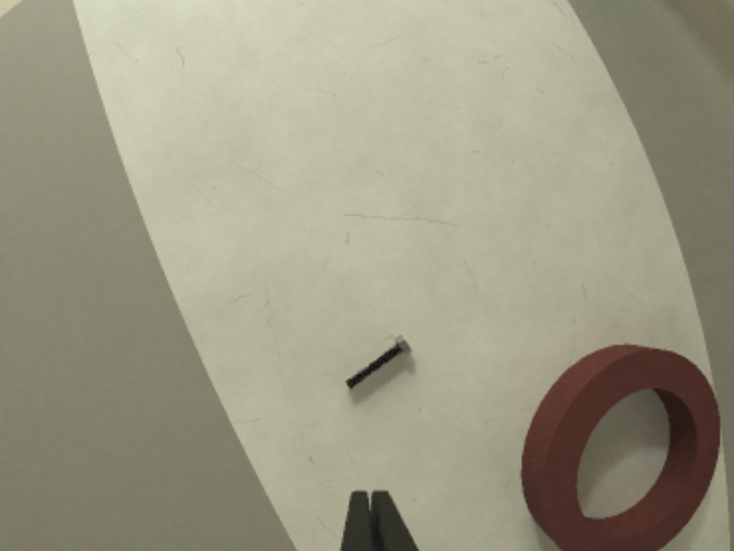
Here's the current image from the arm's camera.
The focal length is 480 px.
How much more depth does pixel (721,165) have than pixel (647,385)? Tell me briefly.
The extra depth of pixel (721,165) over pixel (647,385) is 3.8 cm.

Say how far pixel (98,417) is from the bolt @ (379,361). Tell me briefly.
The actual distance between pixel (98,417) and the bolt @ (379,361) is close to 13.4 cm.

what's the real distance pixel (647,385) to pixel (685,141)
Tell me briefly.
Between pixel (647,385) and pixel (685,141), the distance is 14.3 cm.

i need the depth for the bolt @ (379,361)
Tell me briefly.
From the viewpoint of this photo, the bolt @ (379,361) is 20.1 cm away.

